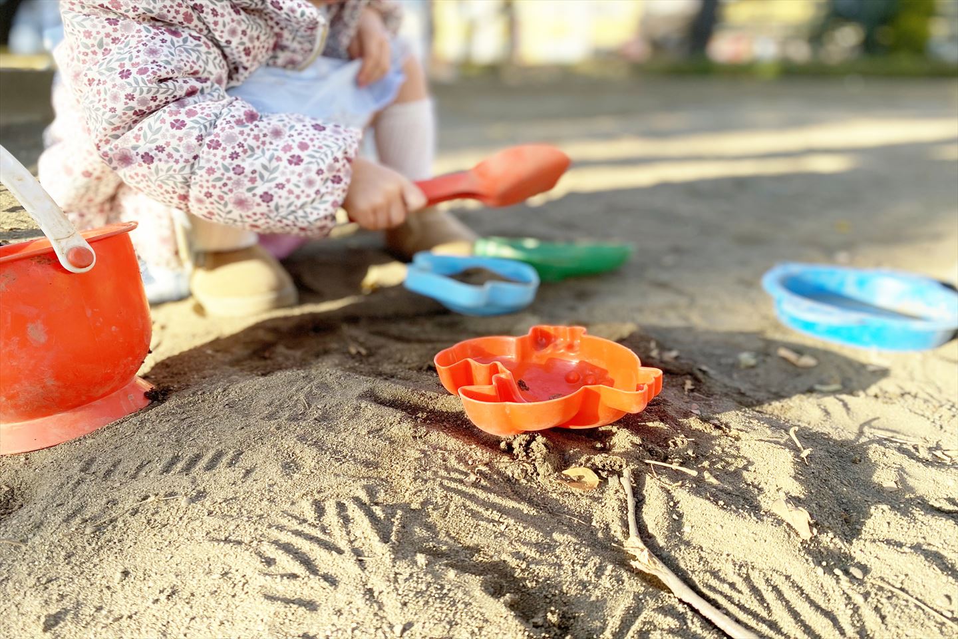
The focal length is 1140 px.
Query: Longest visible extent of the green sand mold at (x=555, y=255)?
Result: Roughly 5.0 in.
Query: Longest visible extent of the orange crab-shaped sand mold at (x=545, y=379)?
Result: Roughly 5.3 in.
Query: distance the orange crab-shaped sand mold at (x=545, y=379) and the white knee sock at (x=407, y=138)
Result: The distance is about 13.1 in.
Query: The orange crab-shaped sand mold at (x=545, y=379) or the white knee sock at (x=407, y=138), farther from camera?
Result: The white knee sock lies farther out.
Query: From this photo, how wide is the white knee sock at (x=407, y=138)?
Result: Around 2.6 in, I'd say.
